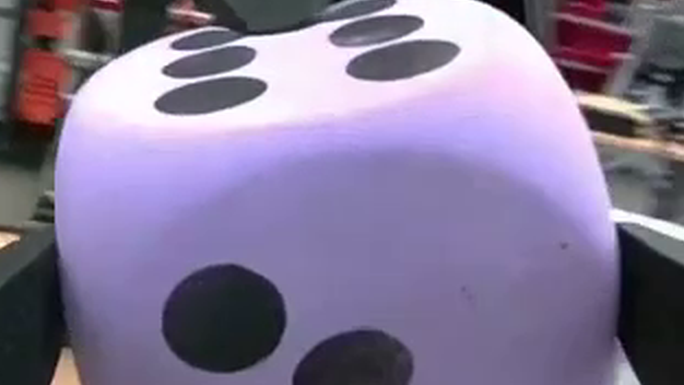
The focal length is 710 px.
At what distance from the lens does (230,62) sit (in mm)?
114

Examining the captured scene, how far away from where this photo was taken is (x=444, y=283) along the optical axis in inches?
3.84

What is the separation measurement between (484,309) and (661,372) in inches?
0.93

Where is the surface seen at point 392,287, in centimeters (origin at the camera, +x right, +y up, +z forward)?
(0.6, -1.2, 9.7)

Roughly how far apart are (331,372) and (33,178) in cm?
277.3

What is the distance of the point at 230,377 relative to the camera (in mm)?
96

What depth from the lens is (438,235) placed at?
95mm

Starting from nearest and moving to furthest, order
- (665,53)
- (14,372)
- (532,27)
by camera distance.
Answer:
(14,372), (532,27), (665,53)

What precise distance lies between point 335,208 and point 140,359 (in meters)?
0.033

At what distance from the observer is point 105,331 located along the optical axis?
0.303 feet

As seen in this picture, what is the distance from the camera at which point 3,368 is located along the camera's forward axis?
3.23 inches

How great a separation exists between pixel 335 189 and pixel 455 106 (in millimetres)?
19

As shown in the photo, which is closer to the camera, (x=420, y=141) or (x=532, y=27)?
(x=420, y=141)

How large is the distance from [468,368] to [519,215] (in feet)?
0.075

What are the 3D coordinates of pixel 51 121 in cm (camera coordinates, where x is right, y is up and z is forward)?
(-110.8, 26.9, 258.4)

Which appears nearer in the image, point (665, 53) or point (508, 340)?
point (508, 340)

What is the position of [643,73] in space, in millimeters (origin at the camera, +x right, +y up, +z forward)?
(1421, 574, 3480)

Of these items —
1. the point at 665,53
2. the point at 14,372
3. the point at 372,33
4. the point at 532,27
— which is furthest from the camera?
the point at 665,53

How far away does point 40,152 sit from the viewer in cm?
266.8

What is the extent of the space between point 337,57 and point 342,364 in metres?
0.045

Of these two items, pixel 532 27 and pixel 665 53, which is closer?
pixel 532 27

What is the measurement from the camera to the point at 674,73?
3.446m

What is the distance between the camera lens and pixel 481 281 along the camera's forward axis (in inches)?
3.87
